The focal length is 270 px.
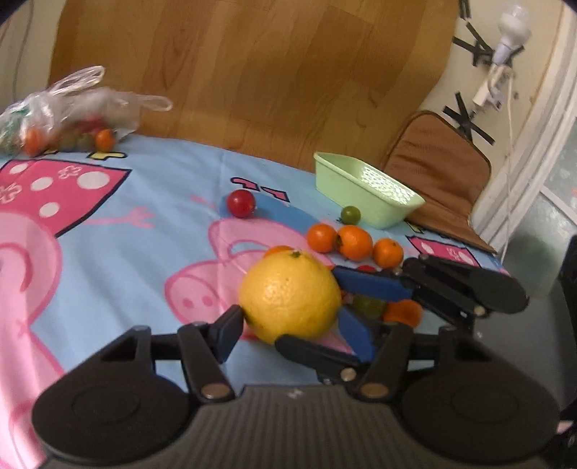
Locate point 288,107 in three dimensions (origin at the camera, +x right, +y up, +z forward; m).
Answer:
(-0.012, 0.259, 0.447)

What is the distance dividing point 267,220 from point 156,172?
0.15m

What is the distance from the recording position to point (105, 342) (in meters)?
0.12

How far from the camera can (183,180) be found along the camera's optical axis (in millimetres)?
293

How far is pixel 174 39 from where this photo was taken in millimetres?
317

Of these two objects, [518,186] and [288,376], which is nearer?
[288,376]

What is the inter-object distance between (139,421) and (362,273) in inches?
6.25

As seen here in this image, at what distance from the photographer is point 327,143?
0.52 meters

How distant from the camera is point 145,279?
16.9 centimetres

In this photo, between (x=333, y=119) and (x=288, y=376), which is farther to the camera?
(x=333, y=119)

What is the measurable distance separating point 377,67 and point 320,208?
30.8 centimetres

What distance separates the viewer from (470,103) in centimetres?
48.0

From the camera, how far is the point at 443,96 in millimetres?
472

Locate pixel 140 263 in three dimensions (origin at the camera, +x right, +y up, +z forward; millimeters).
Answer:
(-115, -12, 178)

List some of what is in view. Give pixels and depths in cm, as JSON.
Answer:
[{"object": "green tomato", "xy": [351, 214], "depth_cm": 34.4}, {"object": "pale green basket", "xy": [335, 180], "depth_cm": 38.9}, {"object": "lone red tomato", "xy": [240, 203], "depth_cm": 26.3}, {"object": "counter", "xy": [151, 260], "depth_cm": 18.5}]

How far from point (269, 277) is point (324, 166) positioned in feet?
0.93

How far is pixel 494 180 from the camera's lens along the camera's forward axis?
0.65 m

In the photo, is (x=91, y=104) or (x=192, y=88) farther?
(x=192, y=88)
